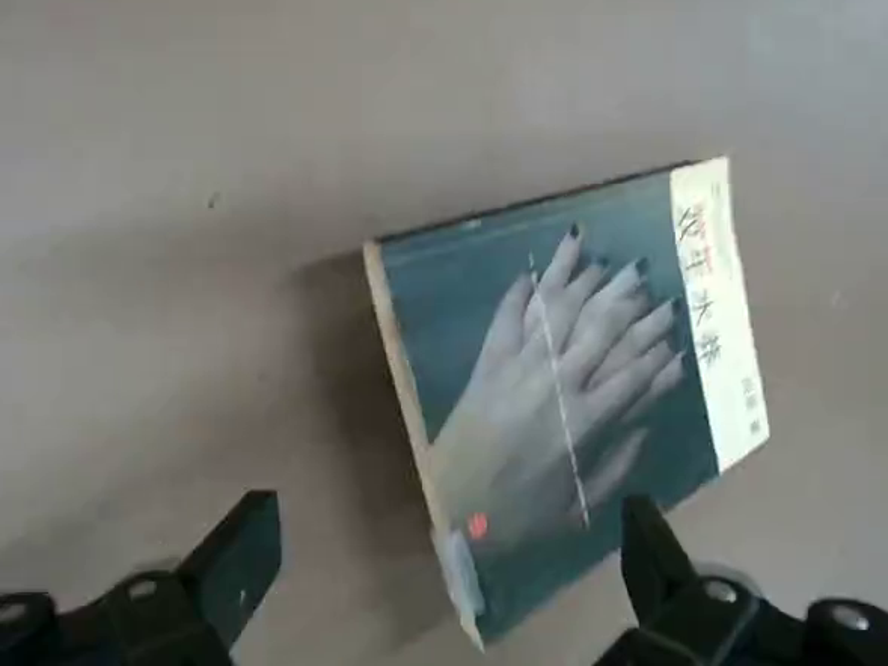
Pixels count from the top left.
> How far is the book located at column 566, row 387 from the end effector fingertips?
10.8 centimetres
